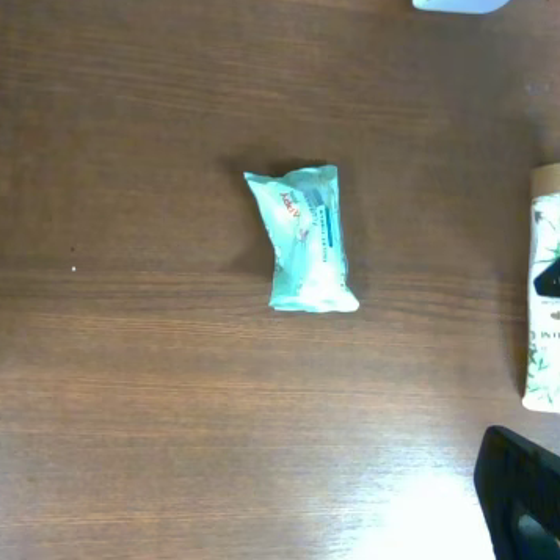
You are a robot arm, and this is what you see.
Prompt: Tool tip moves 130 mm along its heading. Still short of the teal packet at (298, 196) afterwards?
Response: yes

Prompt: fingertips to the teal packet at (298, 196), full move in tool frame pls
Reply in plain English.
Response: Move 53 mm right, 46 mm down and 316 mm forward.

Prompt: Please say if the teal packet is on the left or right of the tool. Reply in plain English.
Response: I'm going with right.

